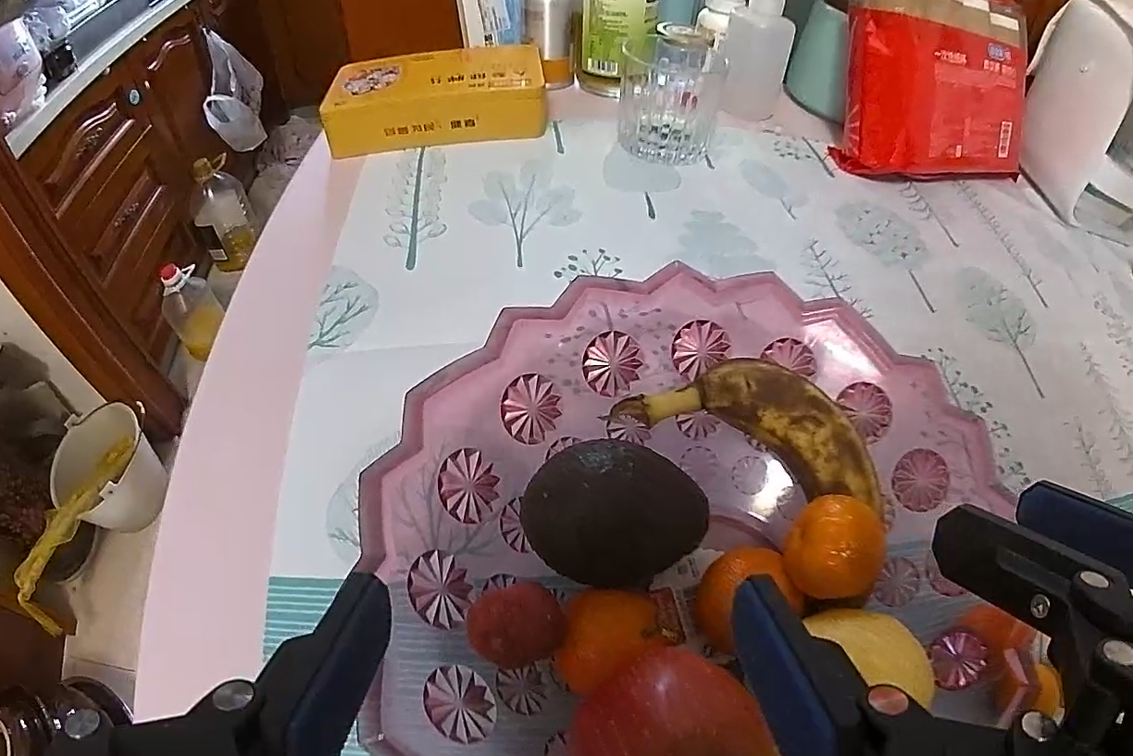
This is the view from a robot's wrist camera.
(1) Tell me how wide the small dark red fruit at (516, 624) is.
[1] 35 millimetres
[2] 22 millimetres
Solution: 1
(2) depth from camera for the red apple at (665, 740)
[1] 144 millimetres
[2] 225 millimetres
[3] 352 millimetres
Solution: 1
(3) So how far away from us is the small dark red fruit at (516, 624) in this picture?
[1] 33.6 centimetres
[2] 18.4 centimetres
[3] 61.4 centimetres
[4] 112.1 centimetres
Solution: 2
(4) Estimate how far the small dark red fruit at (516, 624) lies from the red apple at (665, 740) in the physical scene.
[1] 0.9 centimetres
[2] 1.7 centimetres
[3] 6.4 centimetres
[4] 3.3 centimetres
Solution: 3
